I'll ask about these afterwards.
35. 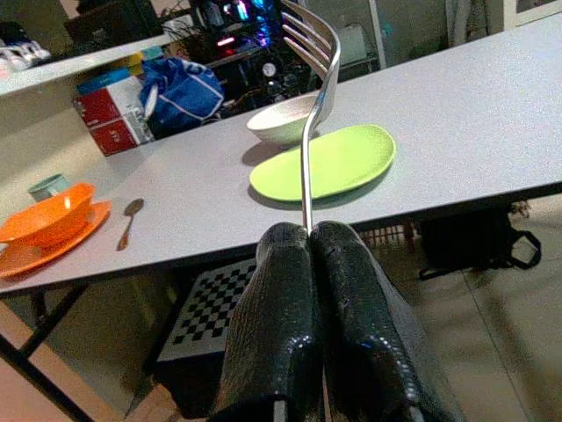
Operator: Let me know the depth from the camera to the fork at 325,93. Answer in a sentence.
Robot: The camera is 12.1 centimeters from the fork at 325,93.
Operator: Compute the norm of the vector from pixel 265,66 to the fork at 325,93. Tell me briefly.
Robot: About 119.2 centimeters apart.
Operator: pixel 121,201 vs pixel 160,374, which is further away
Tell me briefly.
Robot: Probably pixel 160,374.
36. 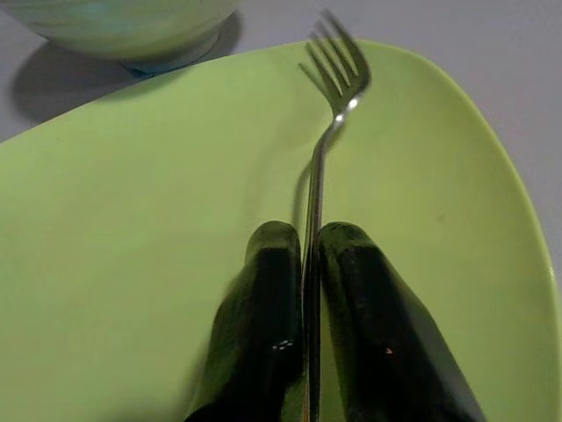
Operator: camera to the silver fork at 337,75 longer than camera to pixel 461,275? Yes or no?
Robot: Yes.
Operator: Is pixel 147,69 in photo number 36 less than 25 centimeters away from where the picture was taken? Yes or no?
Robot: Yes.
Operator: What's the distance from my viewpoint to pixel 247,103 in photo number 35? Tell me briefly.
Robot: Roughly 123.9 centimeters from the viewpoint.
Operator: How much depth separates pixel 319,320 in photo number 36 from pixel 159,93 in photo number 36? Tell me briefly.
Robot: 6.2 centimeters.
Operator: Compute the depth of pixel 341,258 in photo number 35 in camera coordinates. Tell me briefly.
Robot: 7.6 centimeters or so.
